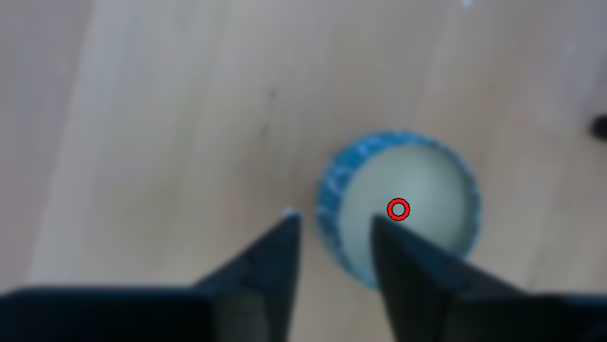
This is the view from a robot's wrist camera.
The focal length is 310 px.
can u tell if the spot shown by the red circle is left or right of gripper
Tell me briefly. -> Right for the spot shown by the red circle.
